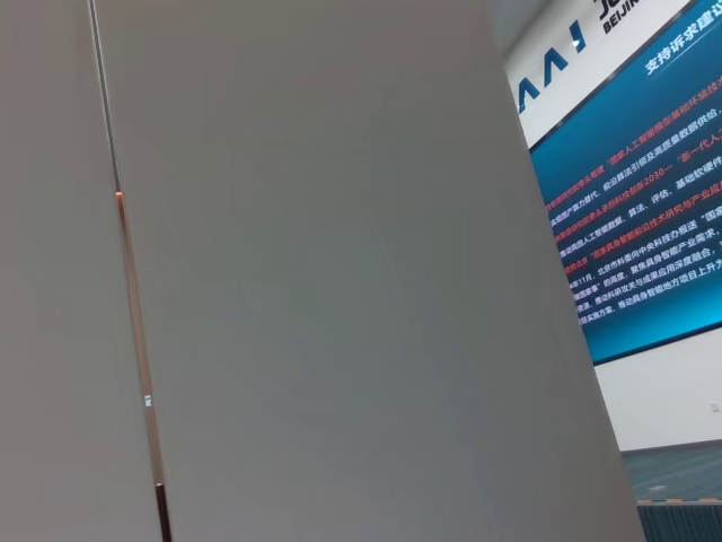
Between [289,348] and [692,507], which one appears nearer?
[289,348]

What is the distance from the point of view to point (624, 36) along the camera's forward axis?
16.785ft

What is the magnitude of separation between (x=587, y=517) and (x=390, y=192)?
0.332 meters

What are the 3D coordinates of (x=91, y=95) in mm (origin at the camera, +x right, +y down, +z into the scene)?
(-213, -136, 532)

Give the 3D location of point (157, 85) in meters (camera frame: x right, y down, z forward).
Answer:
(-0.171, -0.151, 0.557)

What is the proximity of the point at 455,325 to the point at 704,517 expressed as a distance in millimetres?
2178

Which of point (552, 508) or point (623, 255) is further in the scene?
point (623, 255)

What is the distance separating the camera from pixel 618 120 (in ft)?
17.257

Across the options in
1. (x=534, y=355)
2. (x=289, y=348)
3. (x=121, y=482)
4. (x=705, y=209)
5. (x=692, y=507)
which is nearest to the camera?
(x=121, y=482)

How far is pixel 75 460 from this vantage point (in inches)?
17.53

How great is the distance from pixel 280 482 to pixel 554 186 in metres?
5.687

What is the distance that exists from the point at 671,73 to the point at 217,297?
16.679 ft

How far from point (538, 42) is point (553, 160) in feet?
3.316

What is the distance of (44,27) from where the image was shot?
1.750ft

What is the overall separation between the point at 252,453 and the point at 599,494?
1.042 feet

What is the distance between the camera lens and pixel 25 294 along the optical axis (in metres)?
0.467

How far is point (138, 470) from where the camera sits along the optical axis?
18.04 inches

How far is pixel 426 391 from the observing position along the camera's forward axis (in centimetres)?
57.1

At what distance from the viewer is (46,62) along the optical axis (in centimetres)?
52.5

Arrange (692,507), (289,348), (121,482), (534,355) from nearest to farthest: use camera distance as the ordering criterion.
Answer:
(121,482)
(289,348)
(534,355)
(692,507)

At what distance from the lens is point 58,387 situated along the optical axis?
45.6cm

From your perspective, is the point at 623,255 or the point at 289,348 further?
the point at 623,255

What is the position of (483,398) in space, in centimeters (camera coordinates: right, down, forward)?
(9.9, 10.9, 59.2)
